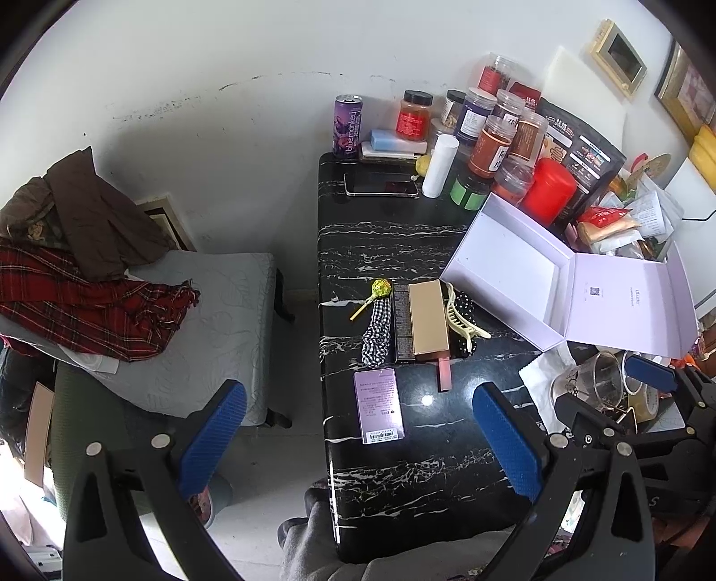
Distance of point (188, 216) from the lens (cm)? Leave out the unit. 68.1
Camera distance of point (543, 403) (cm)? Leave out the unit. 33.5
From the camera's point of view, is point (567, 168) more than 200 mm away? yep
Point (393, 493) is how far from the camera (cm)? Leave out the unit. 27.5
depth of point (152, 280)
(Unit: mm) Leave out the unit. 613
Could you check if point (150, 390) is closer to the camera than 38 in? yep
